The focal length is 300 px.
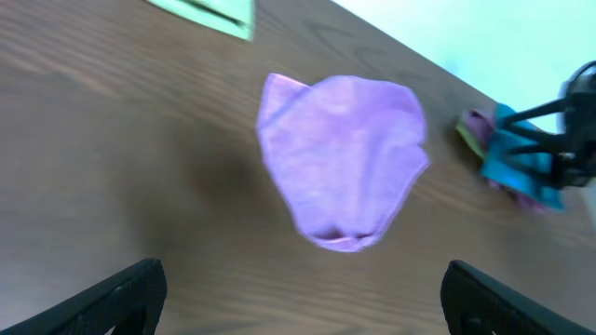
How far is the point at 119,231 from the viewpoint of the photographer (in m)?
0.244

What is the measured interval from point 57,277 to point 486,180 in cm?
64.8

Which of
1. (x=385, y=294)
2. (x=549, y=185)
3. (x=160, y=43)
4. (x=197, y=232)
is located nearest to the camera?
(x=197, y=232)

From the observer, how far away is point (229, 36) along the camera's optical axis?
0.386 m

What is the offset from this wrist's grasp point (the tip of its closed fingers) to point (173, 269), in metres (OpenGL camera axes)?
(-0.106, -0.052, -0.159)

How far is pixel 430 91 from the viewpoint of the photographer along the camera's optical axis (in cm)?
60.3

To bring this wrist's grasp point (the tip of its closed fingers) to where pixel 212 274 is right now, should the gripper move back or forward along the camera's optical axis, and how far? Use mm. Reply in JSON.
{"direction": "forward", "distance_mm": 173}

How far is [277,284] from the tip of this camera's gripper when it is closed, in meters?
0.217

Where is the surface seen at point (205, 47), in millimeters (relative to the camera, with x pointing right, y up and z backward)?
(-113, 143, -359)

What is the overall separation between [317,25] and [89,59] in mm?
334

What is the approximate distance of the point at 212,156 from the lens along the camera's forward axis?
311mm

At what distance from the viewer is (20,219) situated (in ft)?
0.709

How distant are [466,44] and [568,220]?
48.1cm

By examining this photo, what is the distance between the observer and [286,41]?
1.441ft

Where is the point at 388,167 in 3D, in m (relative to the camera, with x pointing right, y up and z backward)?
(0.128, 0.001, -0.439)

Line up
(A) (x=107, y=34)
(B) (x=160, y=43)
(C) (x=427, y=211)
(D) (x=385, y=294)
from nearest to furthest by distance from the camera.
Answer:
1. (A) (x=107, y=34)
2. (B) (x=160, y=43)
3. (D) (x=385, y=294)
4. (C) (x=427, y=211)

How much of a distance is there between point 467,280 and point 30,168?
0.295 meters

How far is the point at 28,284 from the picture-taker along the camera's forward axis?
0.206 m

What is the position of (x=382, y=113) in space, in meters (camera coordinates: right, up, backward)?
(0.117, 0.077, -0.433)

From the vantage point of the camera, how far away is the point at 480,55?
67.7 centimetres

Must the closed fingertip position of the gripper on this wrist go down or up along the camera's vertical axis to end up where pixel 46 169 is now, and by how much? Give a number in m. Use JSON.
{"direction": "up", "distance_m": 0.032}

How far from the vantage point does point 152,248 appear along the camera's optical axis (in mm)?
252

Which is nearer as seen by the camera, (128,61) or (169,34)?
(128,61)

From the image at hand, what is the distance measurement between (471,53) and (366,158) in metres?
0.465

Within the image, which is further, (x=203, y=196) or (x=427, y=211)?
(x=427, y=211)

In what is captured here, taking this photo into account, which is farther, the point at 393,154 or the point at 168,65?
the point at 393,154

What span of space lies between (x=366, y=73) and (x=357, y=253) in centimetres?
30.8
